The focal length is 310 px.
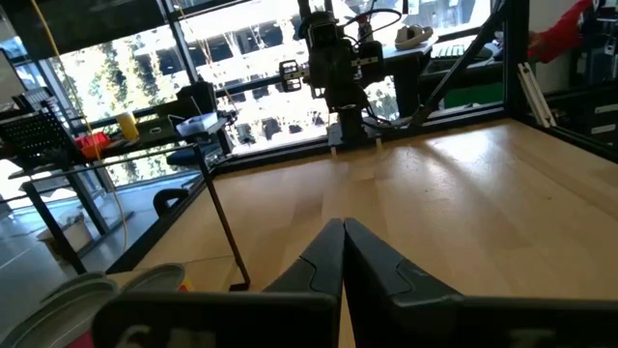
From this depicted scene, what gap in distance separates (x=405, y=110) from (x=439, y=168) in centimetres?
61.3

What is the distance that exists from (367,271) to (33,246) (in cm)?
385.5

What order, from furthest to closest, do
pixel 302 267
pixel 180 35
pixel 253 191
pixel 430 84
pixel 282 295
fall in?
1. pixel 180 35
2. pixel 430 84
3. pixel 253 191
4. pixel 302 267
5. pixel 282 295

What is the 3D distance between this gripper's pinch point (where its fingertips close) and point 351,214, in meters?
0.373

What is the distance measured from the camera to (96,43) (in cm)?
318.2

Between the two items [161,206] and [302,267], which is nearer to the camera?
[302,267]

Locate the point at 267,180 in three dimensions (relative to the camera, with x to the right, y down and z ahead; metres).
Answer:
(-0.096, 0.007, 0.691)

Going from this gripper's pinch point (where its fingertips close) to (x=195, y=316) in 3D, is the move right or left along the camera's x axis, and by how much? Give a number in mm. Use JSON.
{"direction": "left", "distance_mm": 23}

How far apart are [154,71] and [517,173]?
3.590m

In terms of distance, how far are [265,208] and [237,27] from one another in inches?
119.06

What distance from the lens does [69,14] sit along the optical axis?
3095mm

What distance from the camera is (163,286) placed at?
293mm

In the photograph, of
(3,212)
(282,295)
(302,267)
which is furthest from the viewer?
(3,212)

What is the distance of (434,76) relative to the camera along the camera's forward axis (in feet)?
3.403

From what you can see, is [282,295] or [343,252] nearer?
[282,295]

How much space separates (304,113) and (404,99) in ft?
7.201

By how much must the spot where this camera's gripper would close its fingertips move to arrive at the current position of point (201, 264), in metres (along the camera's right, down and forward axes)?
(-0.138, 0.082, 0.252)

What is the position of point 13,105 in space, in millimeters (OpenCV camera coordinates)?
(-1762, -421, 1827)

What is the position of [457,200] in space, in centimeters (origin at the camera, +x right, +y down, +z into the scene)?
(20.7, 3.3, 44.3)

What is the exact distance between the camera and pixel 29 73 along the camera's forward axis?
330.6cm

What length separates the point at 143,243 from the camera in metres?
0.518

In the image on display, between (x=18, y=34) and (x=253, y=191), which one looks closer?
(x=253, y=191)

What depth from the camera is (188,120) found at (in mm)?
2054

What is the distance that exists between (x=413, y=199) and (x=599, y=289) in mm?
235

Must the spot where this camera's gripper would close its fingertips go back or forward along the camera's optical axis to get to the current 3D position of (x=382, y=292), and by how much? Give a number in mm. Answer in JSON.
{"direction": "back", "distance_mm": 48}

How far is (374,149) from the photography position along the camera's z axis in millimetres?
711

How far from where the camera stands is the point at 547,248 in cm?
32.1
